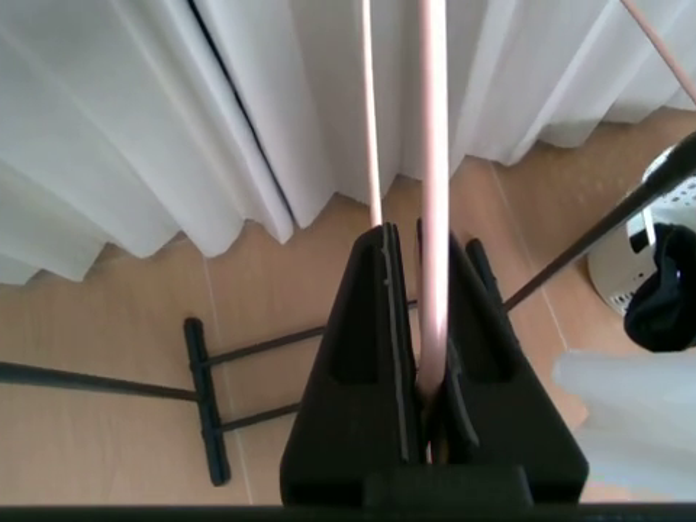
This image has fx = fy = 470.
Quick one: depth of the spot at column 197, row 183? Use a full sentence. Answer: Seen from the camera, the spot at column 197, row 183 lies at a depth of 1012 mm.
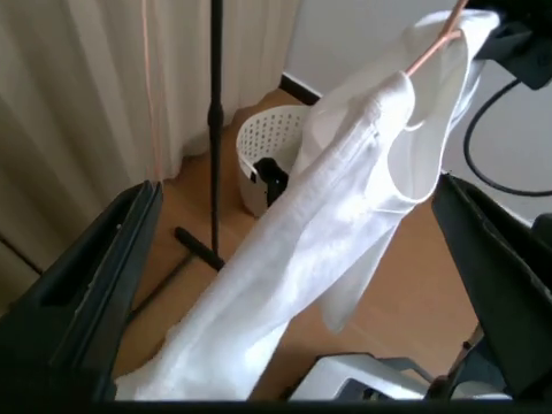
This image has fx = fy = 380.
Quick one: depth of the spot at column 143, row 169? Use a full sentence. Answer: Seen from the camera, the spot at column 143, row 169 lies at a depth of 1338 mm.
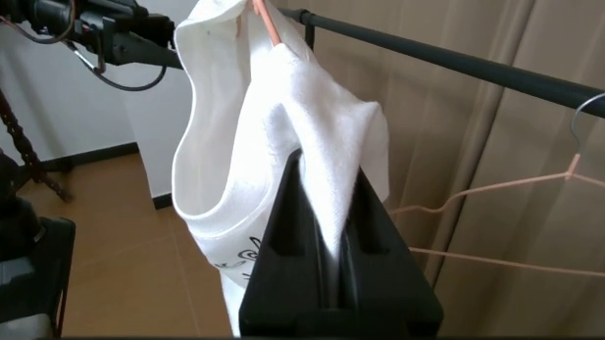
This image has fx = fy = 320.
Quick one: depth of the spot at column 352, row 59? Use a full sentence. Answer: Seen from the camera, the spot at column 352, row 59 lies at a depth of 1154 mm.
